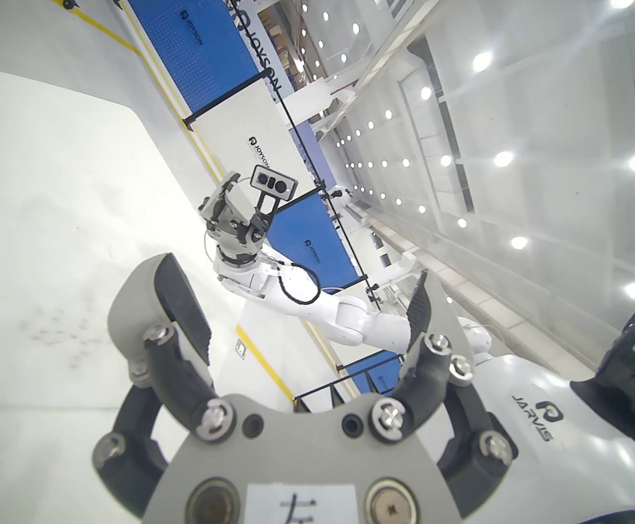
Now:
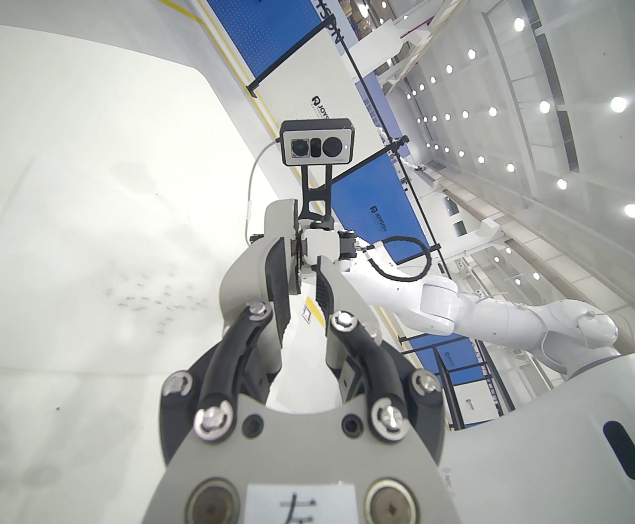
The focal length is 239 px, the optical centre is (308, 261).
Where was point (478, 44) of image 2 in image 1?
[394, 106]
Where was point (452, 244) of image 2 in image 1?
[379, 274]
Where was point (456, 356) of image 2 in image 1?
[388, 377]
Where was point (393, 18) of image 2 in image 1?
[324, 76]
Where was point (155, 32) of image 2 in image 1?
[88, 57]
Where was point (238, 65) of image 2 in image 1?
[175, 99]
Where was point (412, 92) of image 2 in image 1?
[340, 141]
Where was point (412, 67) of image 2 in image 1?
[340, 120]
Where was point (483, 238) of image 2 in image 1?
[404, 269]
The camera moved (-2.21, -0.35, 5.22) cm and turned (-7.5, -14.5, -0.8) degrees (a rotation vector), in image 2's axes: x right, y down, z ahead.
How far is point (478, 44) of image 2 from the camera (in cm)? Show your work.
Match in image 1: (394, 106)
Lens distortion: too large to triangulate
Depth: about 489.2 cm
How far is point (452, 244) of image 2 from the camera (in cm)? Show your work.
Match in image 1: (379, 274)
Lens distortion: small
Without the rotation = (379, 274) rotated by (7.5, 14.5, 0.8) degrees = (452, 244)
Parallax in x = 452 - 452 = 0 px, too small to triangulate
Depth: about 605.4 cm
